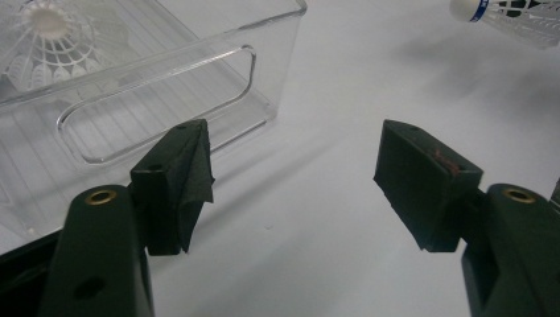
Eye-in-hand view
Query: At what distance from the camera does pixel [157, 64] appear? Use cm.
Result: 10 centimeters
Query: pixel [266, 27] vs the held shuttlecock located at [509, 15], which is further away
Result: The held shuttlecock located at [509, 15]
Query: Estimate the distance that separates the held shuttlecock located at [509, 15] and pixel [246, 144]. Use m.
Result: 0.24 meters
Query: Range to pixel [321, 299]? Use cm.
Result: 14 centimeters
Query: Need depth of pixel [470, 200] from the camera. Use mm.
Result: 76 millimeters
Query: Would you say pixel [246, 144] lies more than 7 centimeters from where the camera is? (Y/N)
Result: Y
